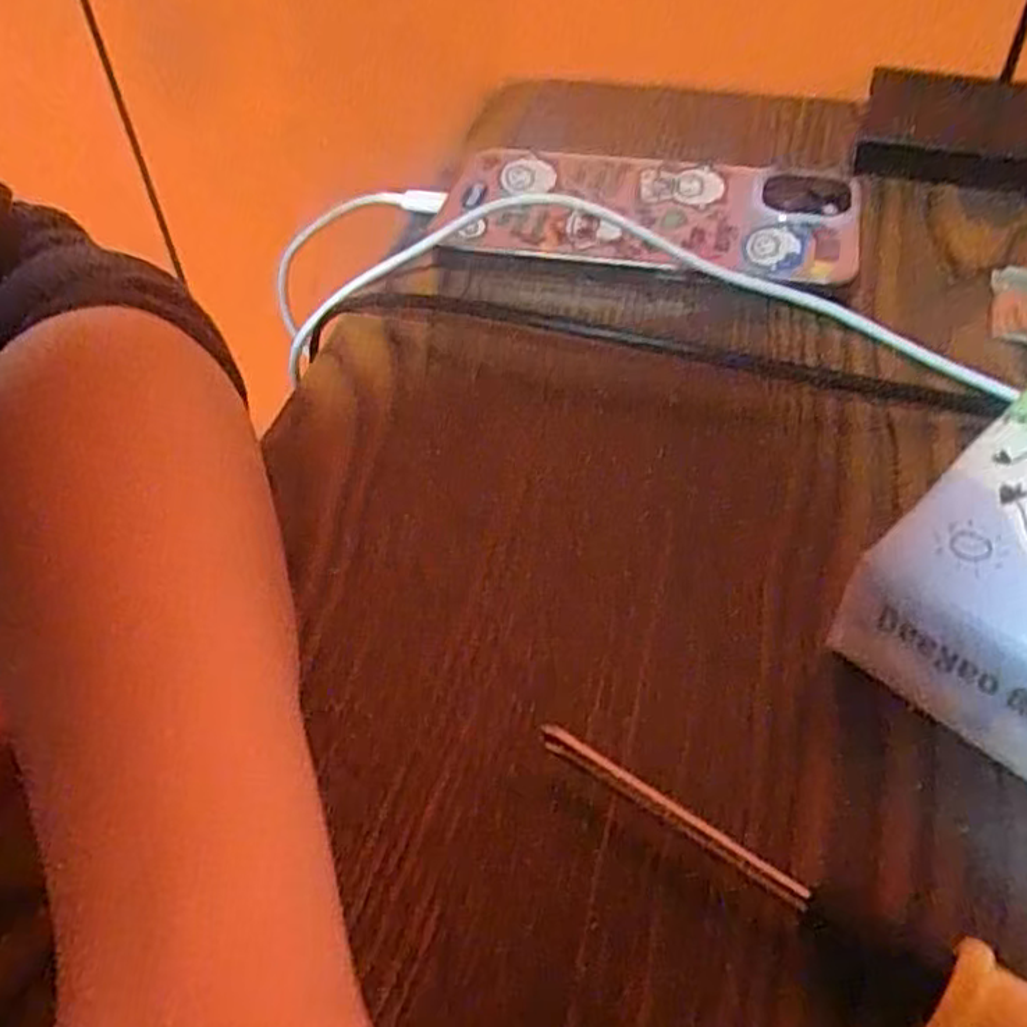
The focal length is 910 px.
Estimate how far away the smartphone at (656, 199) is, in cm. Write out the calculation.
Opposite edges: (443, 201), (860, 231)
Real size across the view ≈ 13.8 cm
Apparent size = √((860 - 443)² + (231 - 201)²) = 418 px
Distance = focal length × real size / apparent size = 910 × 13.8 / 418 = 30.0 cm
